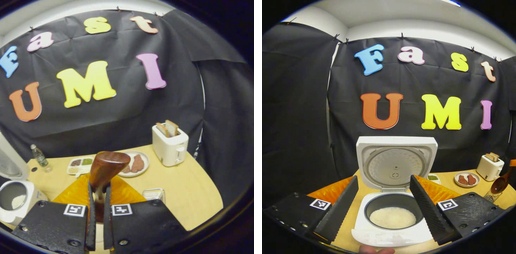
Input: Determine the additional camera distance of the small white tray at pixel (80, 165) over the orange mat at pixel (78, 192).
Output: 50.3cm.
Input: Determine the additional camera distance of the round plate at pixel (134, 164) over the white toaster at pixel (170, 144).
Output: 10.1cm.
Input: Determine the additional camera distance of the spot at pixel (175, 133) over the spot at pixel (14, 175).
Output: 29.6cm.
